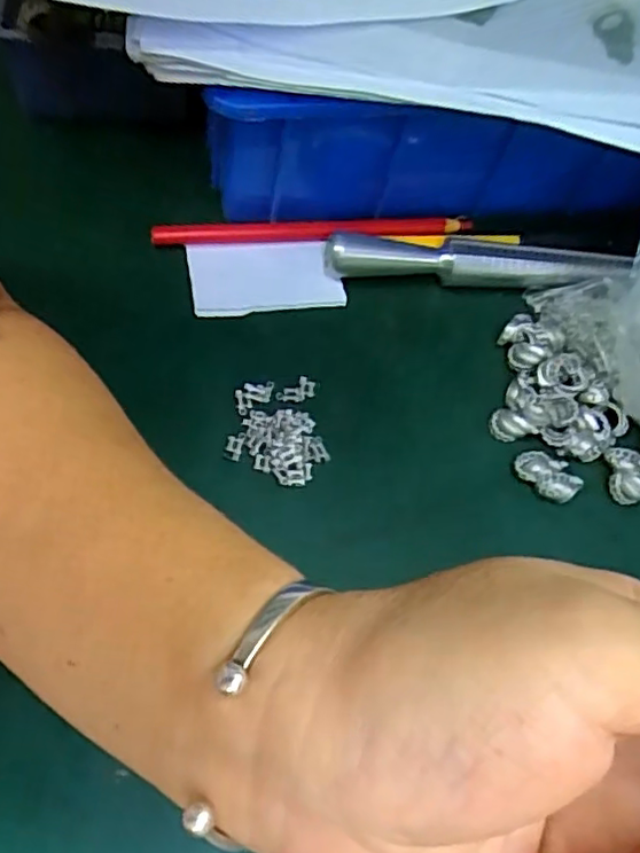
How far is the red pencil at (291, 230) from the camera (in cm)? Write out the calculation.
Edges: (151, 236), (470, 226)
True span across the line of sight ≈ 16.1 cm
Span in pixels = √((470 − 151)² + (236 − 226)²) = 319 px
Focal length ≈ 680 px
Distance = focal length × true span / span in pixels = 680 × 16.1 / 319 = 34.3 cm
